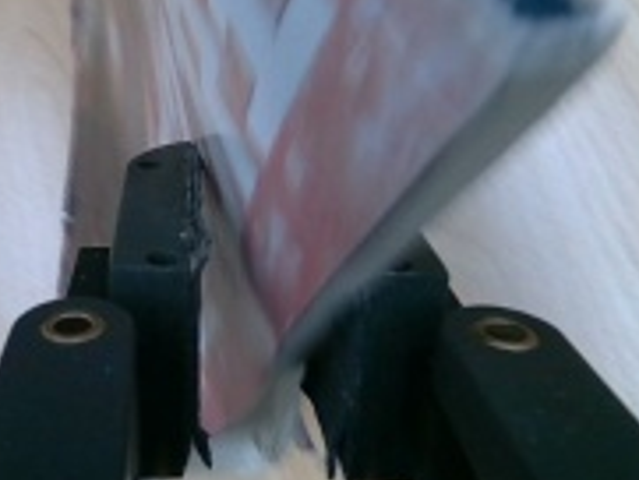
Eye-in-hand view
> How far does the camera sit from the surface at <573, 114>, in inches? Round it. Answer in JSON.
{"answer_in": 11}
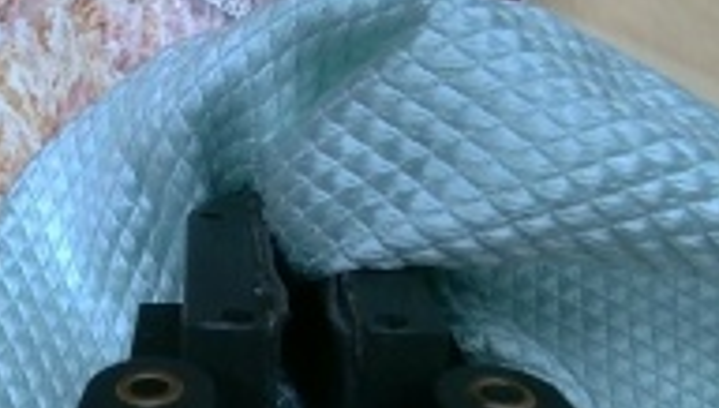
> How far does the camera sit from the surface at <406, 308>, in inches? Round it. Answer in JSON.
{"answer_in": 3}
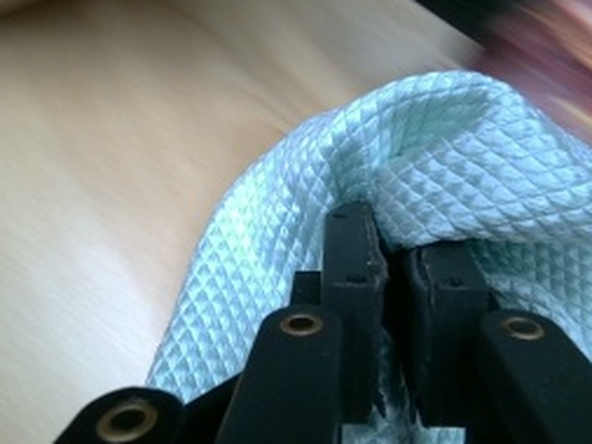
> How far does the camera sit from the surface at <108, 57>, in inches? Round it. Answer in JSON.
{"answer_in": 6}
